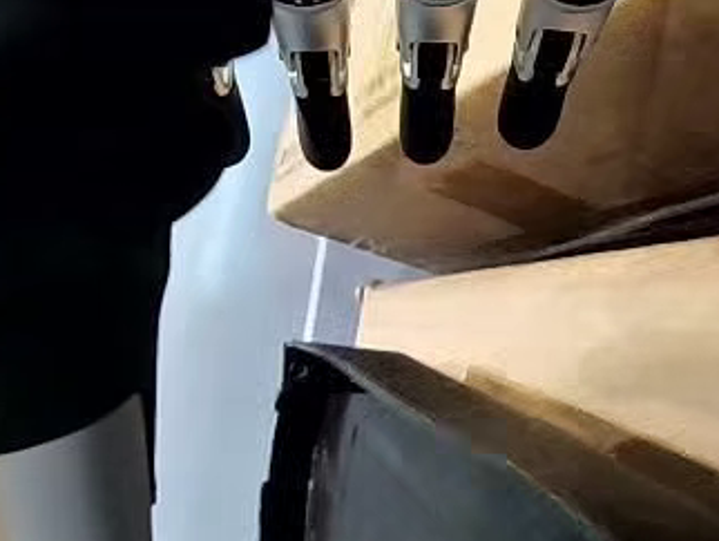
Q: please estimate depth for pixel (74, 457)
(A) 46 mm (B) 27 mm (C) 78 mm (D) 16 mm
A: (C)
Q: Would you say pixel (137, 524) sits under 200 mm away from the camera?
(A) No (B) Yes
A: (B)
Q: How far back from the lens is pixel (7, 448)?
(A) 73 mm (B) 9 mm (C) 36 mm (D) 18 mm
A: (A)
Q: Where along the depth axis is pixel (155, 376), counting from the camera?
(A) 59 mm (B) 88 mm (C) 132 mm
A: (B)
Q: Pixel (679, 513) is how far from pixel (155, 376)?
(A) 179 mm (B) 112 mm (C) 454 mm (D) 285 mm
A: (B)
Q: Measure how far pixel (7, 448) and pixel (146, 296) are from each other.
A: 20 mm
